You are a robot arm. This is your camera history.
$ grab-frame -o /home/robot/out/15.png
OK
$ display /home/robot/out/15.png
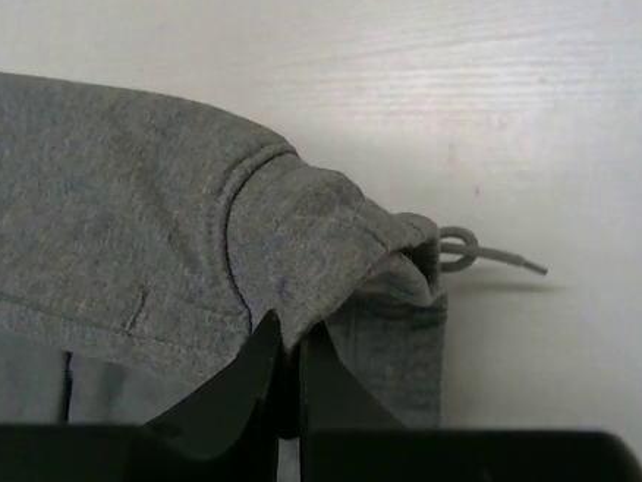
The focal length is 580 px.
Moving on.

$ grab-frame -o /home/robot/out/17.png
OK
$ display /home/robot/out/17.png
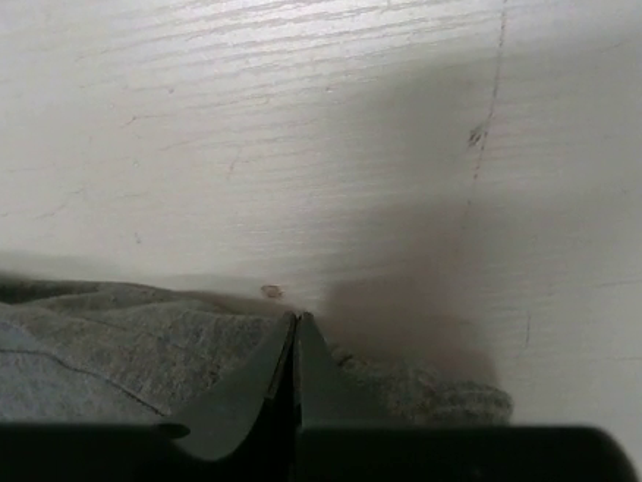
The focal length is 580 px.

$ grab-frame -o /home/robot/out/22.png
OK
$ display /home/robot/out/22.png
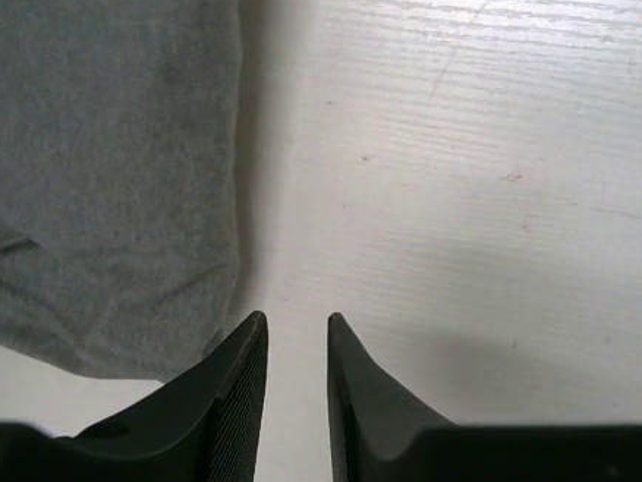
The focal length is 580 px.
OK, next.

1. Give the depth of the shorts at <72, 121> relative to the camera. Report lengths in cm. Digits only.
24.4
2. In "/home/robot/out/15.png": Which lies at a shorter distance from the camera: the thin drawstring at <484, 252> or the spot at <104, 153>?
spot at <104, 153>
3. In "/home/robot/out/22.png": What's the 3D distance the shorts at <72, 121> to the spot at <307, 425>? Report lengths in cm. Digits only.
18.0
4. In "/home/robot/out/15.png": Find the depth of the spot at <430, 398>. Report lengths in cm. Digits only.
24.3
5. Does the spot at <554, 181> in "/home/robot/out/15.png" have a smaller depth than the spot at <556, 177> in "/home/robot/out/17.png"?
No
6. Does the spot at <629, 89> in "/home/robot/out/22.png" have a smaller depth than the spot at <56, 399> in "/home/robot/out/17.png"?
No
